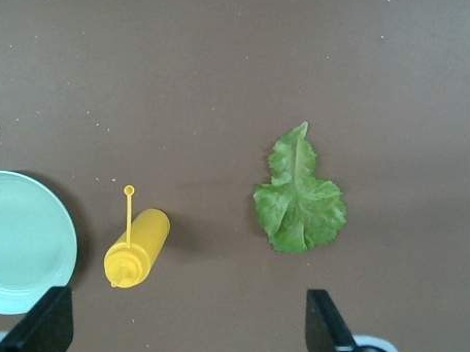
(1) If the photo were cut vertically halfway between the yellow squeeze bottle at 130,258 and the leaf, would the yellow squeeze bottle at 130,258 be on the right or left piece? Answer in JSON.
Solution: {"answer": "left"}
(2) If the gripper needs to retreat from the yellow squeeze bottle at 130,258, does it go left or right from the camera's viewpoint? Answer in JSON.
Solution: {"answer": "right"}
(3) If you push the leaf sideways from its left side, as seen from the camera, does it move toward the gripper or away from the gripper? Answer in JSON.
Solution: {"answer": "away from the gripper"}
